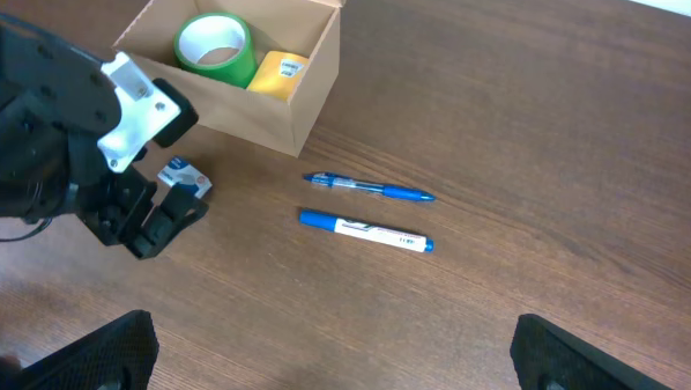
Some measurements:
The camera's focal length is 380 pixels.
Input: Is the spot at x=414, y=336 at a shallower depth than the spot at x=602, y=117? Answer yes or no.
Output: yes
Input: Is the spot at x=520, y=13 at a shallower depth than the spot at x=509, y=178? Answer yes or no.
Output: no
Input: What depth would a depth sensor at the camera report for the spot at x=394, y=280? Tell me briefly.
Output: It's 38.0 centimeters away.
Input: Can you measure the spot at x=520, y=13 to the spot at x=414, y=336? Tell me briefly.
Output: It's about 47.4 centimeters.
